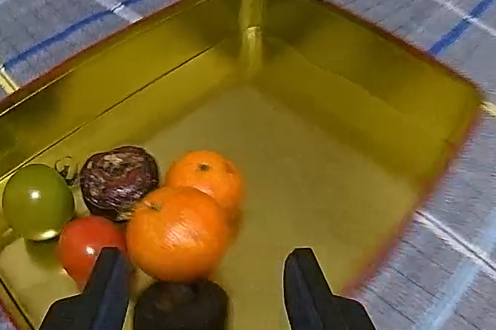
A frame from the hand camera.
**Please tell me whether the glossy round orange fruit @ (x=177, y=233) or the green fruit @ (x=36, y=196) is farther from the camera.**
The green fruit

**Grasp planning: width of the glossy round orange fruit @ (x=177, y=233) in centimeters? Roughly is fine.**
4 cm

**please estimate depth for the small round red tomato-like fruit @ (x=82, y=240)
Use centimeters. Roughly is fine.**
19 cm

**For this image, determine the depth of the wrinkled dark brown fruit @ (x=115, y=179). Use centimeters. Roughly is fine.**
21 cm

